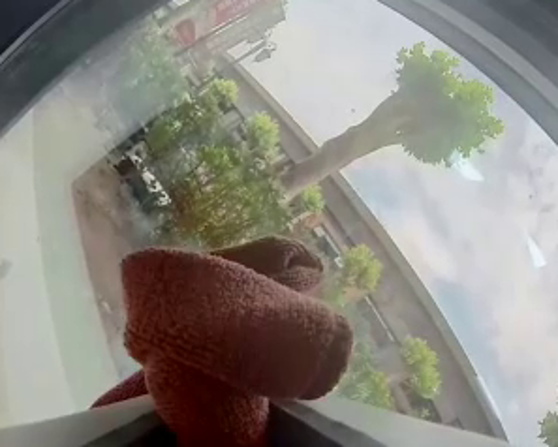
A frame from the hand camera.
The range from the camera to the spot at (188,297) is 7.0 cm.
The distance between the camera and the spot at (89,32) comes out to 43.0 cm.
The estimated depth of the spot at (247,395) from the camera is 7.1 cm.
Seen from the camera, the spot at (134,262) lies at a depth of 7.5 cm.
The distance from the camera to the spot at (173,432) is 6.6 cm.
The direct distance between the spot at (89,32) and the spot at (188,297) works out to 63.8 cm.
